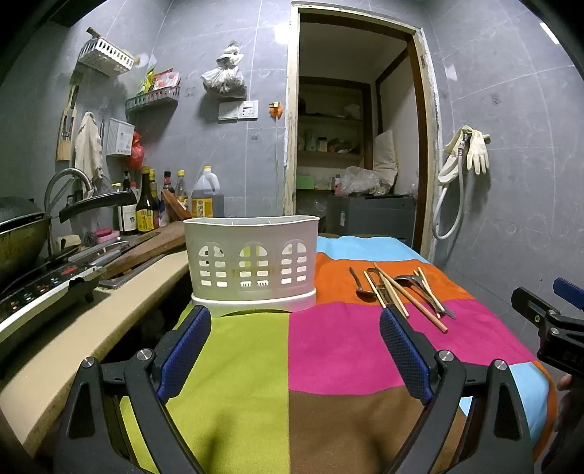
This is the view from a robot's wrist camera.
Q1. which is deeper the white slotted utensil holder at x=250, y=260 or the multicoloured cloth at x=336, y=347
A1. The white slotted utensil holder is deeper.

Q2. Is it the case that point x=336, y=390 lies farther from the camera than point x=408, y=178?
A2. no

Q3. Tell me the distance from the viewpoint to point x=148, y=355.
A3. 6.5 cm or so.

